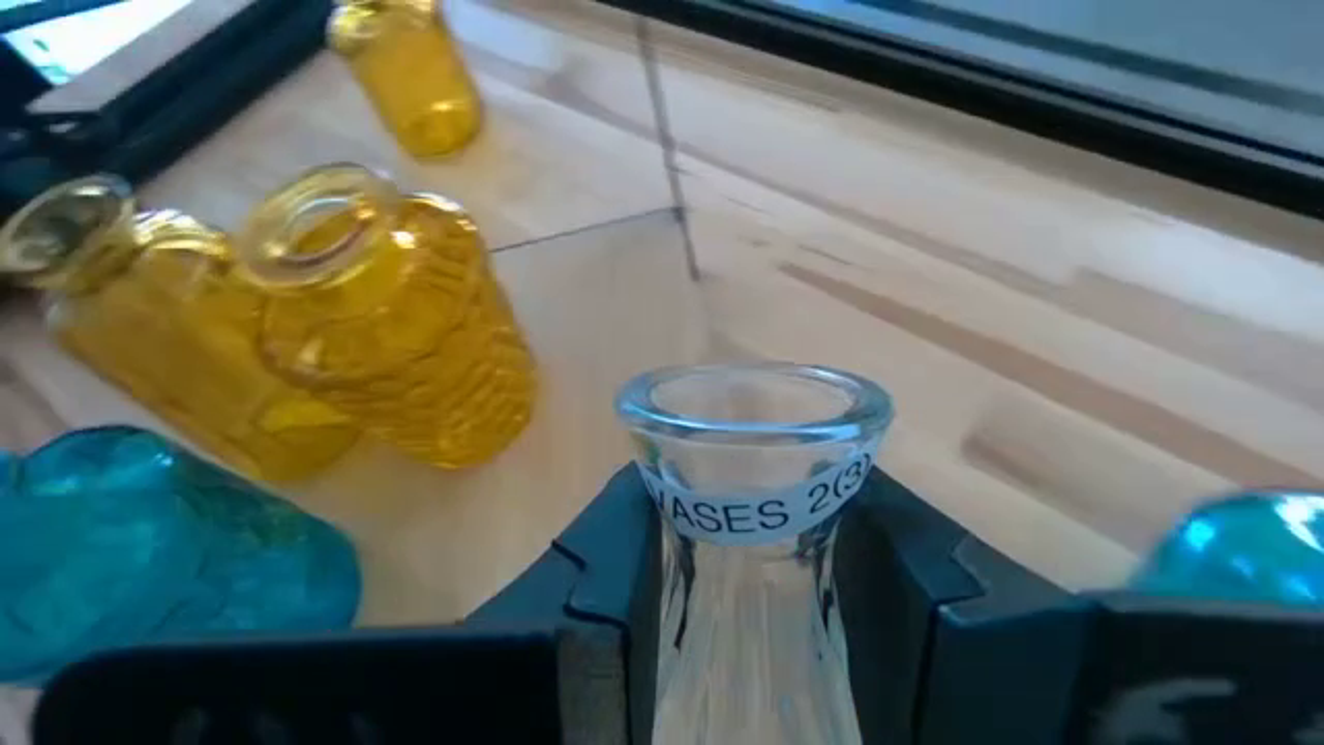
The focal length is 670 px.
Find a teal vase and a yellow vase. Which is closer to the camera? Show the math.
Teal vase: at (154, 551), depth ≈ 15.6 cm
Yellow vase: at (387, 34), depth ≈ 35.7 cm
Depths: 15.6 < 35.7
Closer to the camera: teal vase
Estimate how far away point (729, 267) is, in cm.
33.2
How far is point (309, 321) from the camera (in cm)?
17.5
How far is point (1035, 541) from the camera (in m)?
0.25
